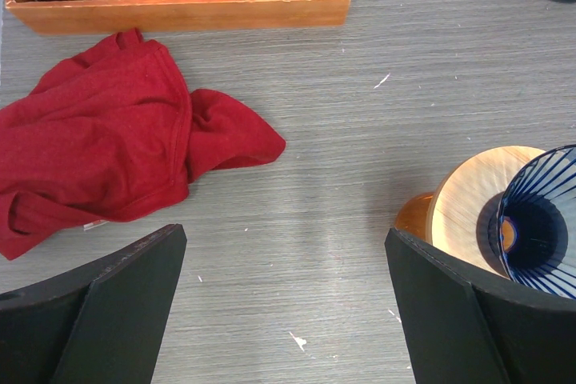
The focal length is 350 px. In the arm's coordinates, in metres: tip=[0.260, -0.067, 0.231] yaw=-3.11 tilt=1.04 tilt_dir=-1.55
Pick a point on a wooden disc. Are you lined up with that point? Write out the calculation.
Wooden disc: at (469, 192)
Where the gripper would land if lowered straight down: (283, 245)
Gap right in the image ≈ 0.123 m
Gap up in the image ≈ 0.032 m
Image right, in the arm's axes = (cos(yaw), sin(yaw)) = (cos(-3.11), sin(-3.11)) = (-1.000, -0.032)
Image up, in the arm's axes = (-sin(yaw), cos(yaw)) = (0.032, -1.000)
Move = gap right × image right + gap up × image up = 0.123 × (-1.000, -0.032) + 0.032 × (0.032, -1.000) = (-0.122, -0.036) m
Target = tip + move = (0.260, -0.067) + (-0.122, -0.036) = (0.138, -0.103) m
Distance to move = √((-0.122)² + (-0.036)²) = 0.127 m
Lined up (within 0.02 m)? 0.127 ≥ 0.02, so no
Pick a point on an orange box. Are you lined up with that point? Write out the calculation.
Orange box: at (262, 15)
Where the gripper would land if lowered straight down: (283, 245)
Gap right in the image ≈ -0.022 m
Gap up in the image ≈ 0.242 m
Image right, in the arm's axes = (cos(yaw), sin(yaw)) = (cos(-3.11), sin(-3.11)) = (-1.000, -0.032)
Image up, in the arm's axes = (-sin(yaw), cos(yaw)) = (0.032, -1.000)
Move = gap right × image right + gap up × image up = -0.022 × (-1.000, -0.032) + 0.242 × (0.032, -1.000) = (0.030, -0.241) m
Target = tip + move = (0.260, -0.067) + (0.030, -0.241) = (0.290, -0.308) m
Distance to move = √(0.030² + (-0.241)²) = 0.243 m
Lined up (within 0.02 m)? 0.243 ≥ 0.02, so no
